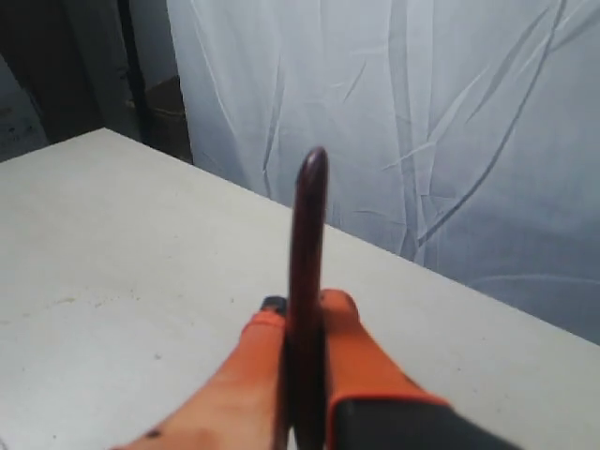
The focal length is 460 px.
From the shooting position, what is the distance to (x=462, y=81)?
1.572ft

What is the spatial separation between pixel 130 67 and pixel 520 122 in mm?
644

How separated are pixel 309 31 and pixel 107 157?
352mm

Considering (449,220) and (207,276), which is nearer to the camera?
(207,276)

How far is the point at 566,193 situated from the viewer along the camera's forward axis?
0.455 meters

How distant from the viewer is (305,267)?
89 millimetres

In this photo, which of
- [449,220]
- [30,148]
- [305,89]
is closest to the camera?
[449,220]

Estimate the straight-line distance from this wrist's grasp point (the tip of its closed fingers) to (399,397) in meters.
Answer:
0.049

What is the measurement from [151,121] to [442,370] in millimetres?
704

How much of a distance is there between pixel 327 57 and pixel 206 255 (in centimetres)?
29.2

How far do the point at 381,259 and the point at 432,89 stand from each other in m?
0.196

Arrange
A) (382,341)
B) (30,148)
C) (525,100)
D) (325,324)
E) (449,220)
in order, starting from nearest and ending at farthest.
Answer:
(325,324) → (382,341) → (525,100) → (449,220) → (30,148)

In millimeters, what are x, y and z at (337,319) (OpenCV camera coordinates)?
(9, 25, 103)

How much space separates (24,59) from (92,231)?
110.9 centimetres

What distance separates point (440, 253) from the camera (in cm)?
59.7

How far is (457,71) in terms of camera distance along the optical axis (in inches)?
18.85

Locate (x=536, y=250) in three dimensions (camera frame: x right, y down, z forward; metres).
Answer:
(0.256, 0.048, 0.502)

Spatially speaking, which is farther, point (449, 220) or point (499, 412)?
point (449, 220)

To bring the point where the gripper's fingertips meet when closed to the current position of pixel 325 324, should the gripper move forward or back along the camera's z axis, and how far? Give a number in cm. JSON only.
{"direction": "back", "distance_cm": 1.8}

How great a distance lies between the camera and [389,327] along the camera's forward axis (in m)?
0.391

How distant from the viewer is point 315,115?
638 mm

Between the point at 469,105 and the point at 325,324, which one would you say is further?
the point at 469,105

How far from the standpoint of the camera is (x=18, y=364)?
0.373 meters

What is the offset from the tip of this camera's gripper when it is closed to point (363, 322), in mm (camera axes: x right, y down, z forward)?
(54, 67, 277)

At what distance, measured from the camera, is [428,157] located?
0.547 m

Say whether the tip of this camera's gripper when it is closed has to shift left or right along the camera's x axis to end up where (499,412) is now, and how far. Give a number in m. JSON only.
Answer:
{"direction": "right", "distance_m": 0.138}

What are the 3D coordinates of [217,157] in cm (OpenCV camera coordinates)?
(-13.8, -8.4, 78.9)
